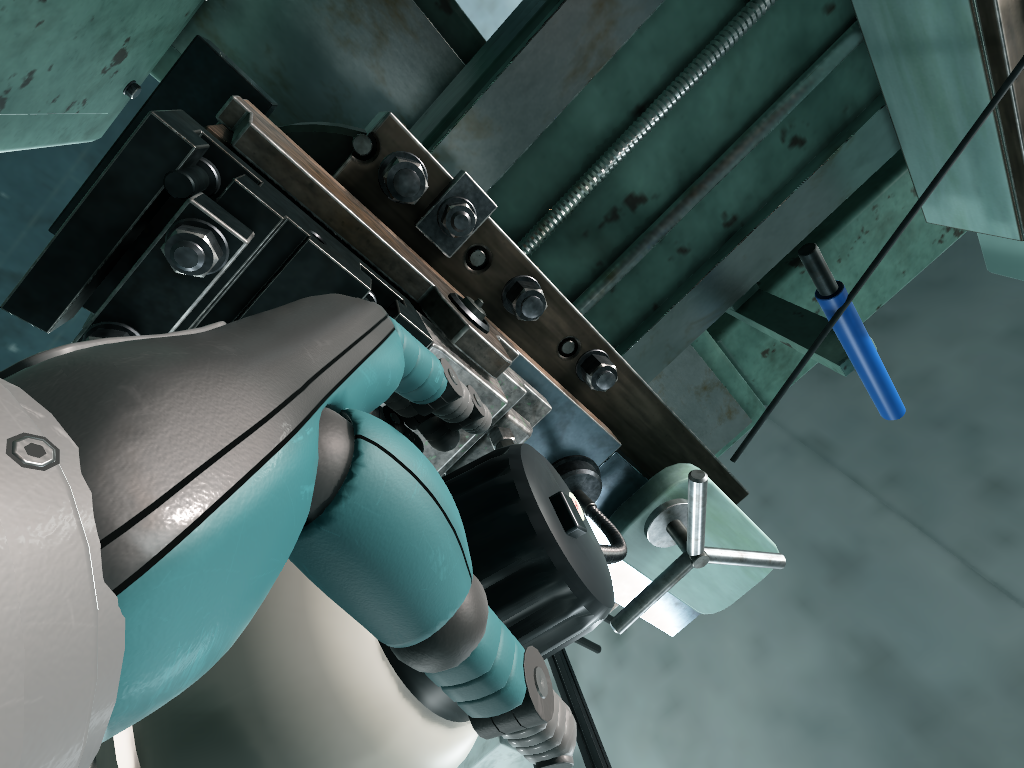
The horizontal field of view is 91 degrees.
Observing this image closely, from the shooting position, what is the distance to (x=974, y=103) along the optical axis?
2.234 feet

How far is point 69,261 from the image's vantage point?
0.985ft

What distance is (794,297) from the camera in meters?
1.36

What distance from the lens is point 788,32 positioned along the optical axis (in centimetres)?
73.5

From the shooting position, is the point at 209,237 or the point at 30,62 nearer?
the point at 209,237

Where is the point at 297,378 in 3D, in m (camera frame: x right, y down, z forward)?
(-0.035, -0.001, 0.082)

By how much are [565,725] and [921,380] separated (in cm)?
250.6

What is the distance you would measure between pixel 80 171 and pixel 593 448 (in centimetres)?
343.7

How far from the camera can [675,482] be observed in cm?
68.1

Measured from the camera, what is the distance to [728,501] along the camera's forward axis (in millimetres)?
724

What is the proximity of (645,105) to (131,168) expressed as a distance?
661 millimetres

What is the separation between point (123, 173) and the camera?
288 millimetres

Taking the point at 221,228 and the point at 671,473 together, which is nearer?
the point at 221,228

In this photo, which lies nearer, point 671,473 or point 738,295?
point 671,473

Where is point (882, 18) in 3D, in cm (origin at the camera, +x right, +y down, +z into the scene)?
(50.4, -49.7, 69.0)

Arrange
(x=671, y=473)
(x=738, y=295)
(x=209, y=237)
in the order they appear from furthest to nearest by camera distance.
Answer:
(x=738, y=295), (x=671, y=473), (x=209, y=237)

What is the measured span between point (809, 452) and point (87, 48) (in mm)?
2462

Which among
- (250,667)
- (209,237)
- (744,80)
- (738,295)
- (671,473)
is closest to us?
(250,667)

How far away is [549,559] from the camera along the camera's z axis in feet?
0.51

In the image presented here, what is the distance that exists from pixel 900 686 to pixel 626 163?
5.965 feet

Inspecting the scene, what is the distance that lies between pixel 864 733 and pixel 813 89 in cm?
182.9

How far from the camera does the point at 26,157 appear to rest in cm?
265.6

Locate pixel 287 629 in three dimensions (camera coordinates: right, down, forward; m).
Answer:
(-0.068, 0.074, 0.153)
